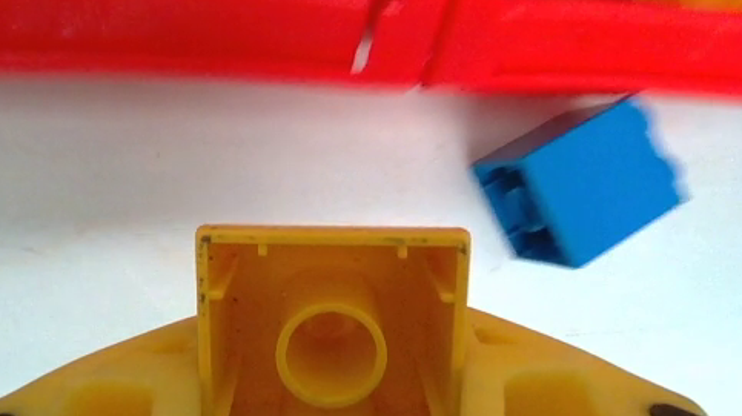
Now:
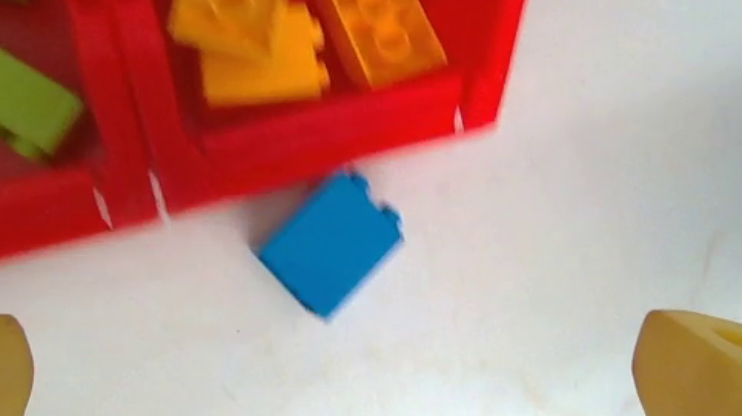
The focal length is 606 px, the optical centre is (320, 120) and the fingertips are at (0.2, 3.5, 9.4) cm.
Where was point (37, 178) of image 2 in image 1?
out of view
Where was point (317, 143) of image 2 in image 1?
[616, 49]
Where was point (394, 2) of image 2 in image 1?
out of view
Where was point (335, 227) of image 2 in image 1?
[608, 161]
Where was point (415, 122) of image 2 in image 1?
[733, 64]
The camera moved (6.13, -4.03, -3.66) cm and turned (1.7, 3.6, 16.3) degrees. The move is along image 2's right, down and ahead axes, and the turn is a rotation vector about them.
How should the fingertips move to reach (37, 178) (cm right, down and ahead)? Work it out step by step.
Same point in image 1: out of view, so can't triangulate
Depth: about 17.2 cm
Right of the camera = (x - centre x) * depth / focal length = (37 - 320) * 17.2 / 606 = -8.0 cm
Down from the camera = (y - centre y) * depth / focal length = (178 - 120) * 17.2 / 606 = 1.6 cm
From the fingertips = (right, down, depth) - fingertips = (-8.0, 1.6, 17.2) - (0.2, 3.5, 9.4) = (-8.2, -1.9, 7.8) cm
Between the fingers? no
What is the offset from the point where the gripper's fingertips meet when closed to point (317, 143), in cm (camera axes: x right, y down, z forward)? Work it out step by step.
Same point in image 1: (616, 49)
Lens distortion: small
With the camera's turn undone = (616, 49) rotated by (-1.7, -3.6, -16.3) degrees = (541, -4)
Shift in x = 541 - 317 = 224 px
Pixels from centre = 541 - 320 = 221 px
Depth = (focal length * move right - pixels from centre * move ahead) / shift = (606 * 6.13 - 221 * (-3.66)) / 224 = (3714.78 - (-808.86)) / 224 = 4523.64 / 224 = 20.2 cm
Right of the camera = (x - centre x) * depth / focal length = (317 - 320) * 20.2 / 606 = -0.1 cm
Down from the camera = (y - centre y) * depth / focal length = (143 - 120) * 20.2 / 606 = 0.8 cm
From the fingertips = (right, down, depth) - fingertips = (-0.1, 0.8, 20.2) - (0.2, 3.5, 9.4) = (-0.3, -2.7, 10.8) cm
Between the fingers? no
